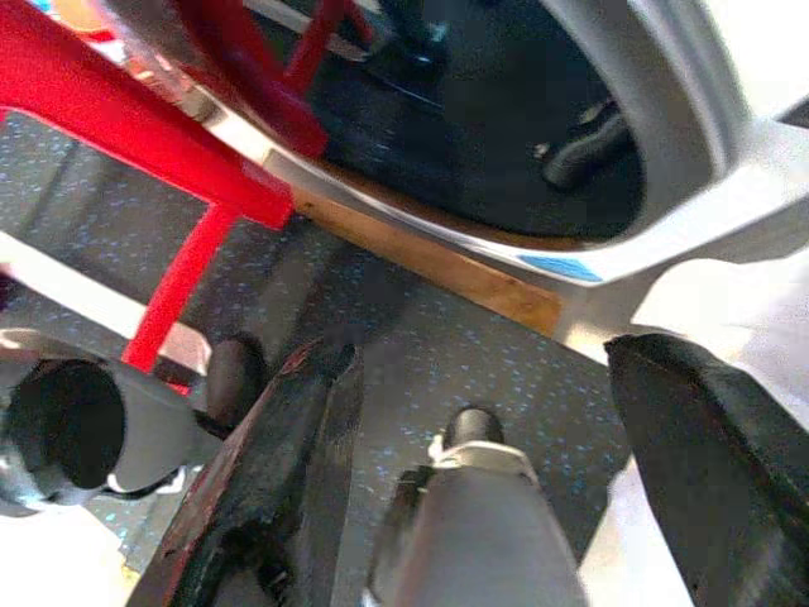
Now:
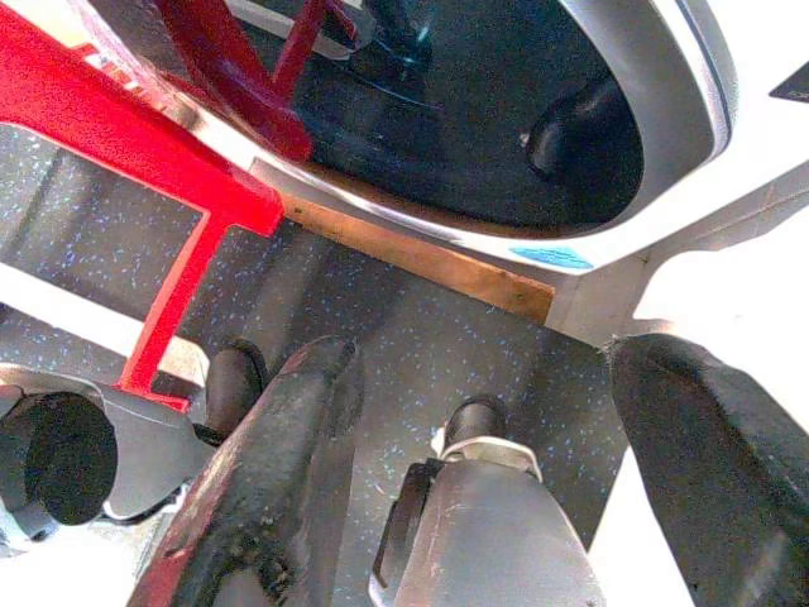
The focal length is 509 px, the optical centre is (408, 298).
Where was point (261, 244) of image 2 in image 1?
[269, 237]
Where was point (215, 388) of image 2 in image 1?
[216, 378]
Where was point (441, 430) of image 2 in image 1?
[439, 436]
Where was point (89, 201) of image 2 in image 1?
[105, 184]
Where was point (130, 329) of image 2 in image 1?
[136, 313]
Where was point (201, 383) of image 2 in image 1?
[202, 372]
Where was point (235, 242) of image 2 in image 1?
[244, 233]
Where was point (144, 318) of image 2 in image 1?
[148, 302]
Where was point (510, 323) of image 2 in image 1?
[514, 332]
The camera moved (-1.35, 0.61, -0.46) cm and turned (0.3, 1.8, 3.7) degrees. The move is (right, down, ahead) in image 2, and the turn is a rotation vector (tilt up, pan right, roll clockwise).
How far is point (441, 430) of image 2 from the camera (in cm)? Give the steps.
Same point in image 1: (439, 436)
Lens distortion: small
Corrected for the turn = (439, 436) rotated by (-0.3, -1.8, -3.7) degrees = (432, 437)
Parallax in x = 432 − 441 = -9 px, too small to triangulate
Depth by eye ≈ 61.5 cm
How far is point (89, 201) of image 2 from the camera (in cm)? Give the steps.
Same point in image 1: (105, 184)
Lens distortion: small
Corrected for the turn = (105, 184) rotated by (-0.3, -1.8, -3.7) degrees = (76, 205)
Parallax in x = 76 − 89 = -13 px
Pixels from centre = 76 − 408 = -332 px
Depth = (focal length × move right − pixels from centre × move ahead) / parallax = (509 × (-1.35) − (-332) × (-0.46)) / (-13) = (-687.15 − 152.72) / (-13) = -839.87 / (-13) = 64.6 cm
